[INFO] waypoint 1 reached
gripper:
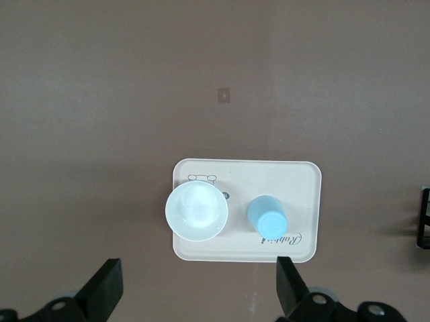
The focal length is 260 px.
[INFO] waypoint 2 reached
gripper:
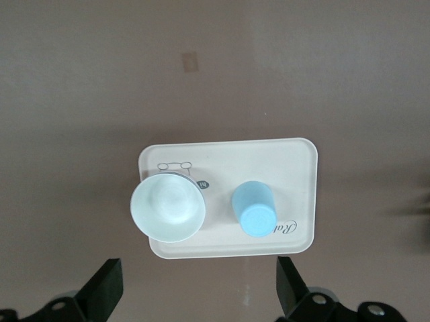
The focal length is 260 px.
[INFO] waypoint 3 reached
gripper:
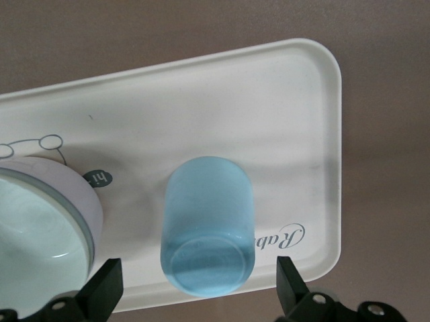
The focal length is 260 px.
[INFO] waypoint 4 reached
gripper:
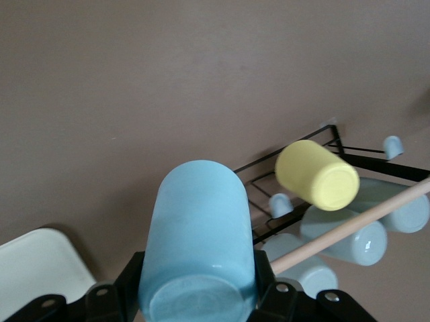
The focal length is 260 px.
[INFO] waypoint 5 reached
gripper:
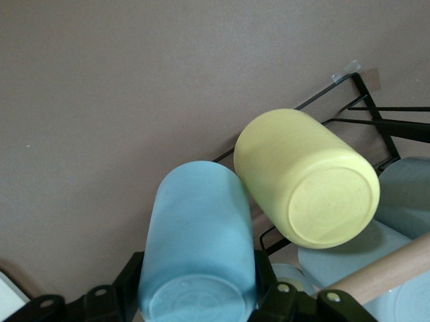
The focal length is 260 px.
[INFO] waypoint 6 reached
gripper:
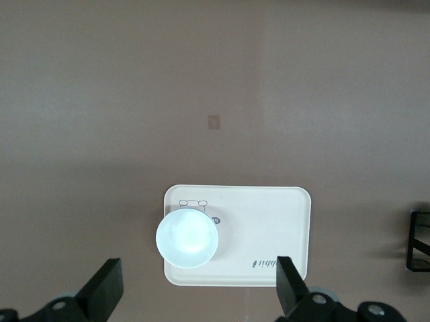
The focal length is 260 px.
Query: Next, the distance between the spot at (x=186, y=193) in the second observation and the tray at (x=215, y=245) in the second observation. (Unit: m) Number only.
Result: 0.125
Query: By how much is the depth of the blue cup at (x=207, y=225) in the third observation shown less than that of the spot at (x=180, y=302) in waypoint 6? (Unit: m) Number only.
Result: 0.429
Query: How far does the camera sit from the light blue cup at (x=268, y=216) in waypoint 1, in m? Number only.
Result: 0.468
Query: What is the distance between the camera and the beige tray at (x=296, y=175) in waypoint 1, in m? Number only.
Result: 0.543
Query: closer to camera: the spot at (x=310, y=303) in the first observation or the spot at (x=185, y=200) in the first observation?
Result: spot at (x=310, y=303) in the first observation
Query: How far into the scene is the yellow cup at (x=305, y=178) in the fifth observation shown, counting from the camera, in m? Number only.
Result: 0.130
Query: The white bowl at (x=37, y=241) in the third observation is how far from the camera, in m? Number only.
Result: 0.222
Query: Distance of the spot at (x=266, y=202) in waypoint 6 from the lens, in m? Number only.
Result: 0.550
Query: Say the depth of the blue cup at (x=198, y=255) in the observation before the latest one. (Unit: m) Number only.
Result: 0.115
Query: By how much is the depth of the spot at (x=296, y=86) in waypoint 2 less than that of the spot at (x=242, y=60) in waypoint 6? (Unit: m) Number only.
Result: 0.100
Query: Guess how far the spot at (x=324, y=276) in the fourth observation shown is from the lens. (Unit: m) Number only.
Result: 0.313
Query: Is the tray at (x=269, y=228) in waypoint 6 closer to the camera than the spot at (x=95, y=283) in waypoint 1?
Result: No
